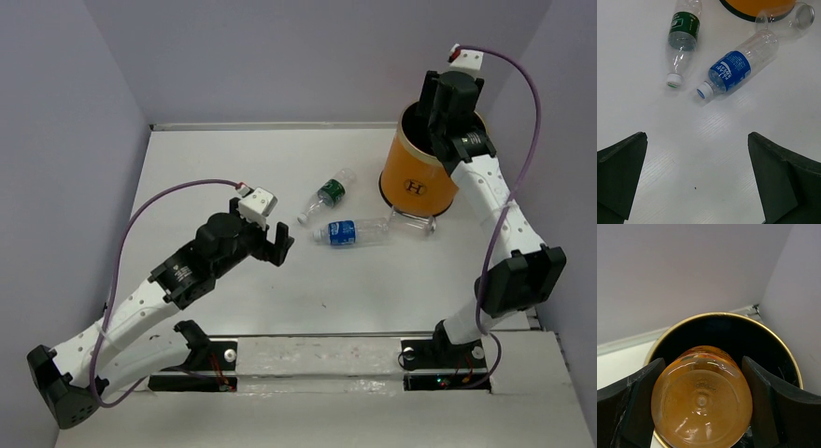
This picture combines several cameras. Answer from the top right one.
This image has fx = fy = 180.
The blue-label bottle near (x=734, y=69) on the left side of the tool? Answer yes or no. No
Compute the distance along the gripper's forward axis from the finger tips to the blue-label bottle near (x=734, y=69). 21.0 centimeters
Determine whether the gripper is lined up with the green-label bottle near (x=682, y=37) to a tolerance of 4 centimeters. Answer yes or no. No
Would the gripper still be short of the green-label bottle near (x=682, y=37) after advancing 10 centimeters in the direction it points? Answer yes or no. Yes
